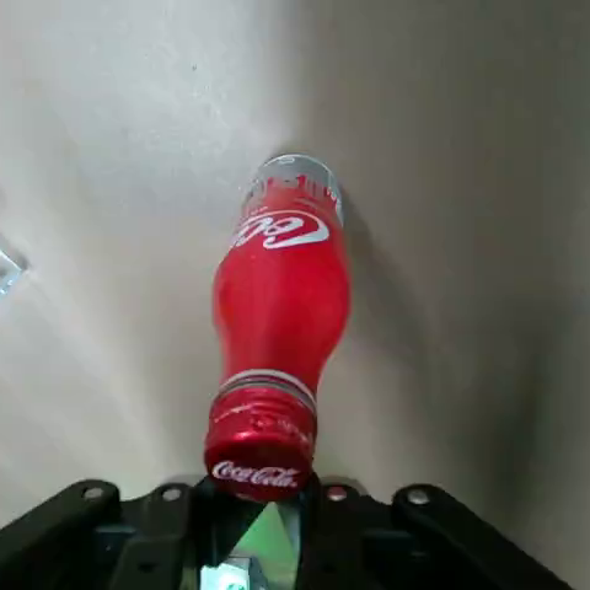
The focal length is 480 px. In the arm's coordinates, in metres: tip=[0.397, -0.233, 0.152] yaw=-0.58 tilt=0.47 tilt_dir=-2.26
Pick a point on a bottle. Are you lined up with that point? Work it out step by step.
Bottle: pixel (282, 277)
Going straight down, the gripper lands at: (303, 238)
Offset right in the image ≈ 0.002 m
Offset up in the image ≈ 0.050 m, ignoring height (the point only appears below the landing spot because of the viewpoint)
Image right, in the arm's axes = (cos(yaw), sin(yaw)) = (cos(-0.58), sin(-0.58)) = (0.836, -0.548)
Image up, in the arm's axes = (-sin(yaw), cos(yaw)) = (0.548, 0.836)
Move = offset right × image right + offset up × image up = 0.002 × (0.836, -0.548) + 0.050 × (0.548, 0.836) = (0.029, 0.041) m
Target = tip + move = (0.397, -0.233) + (0.029, 0.041) = (0.426, -0.192) m
Distance to move = √(0.029² + 0.041²) = 0.050 m
Lined up (within 0.02 m)? 0.050 ≥ 0.02, so no
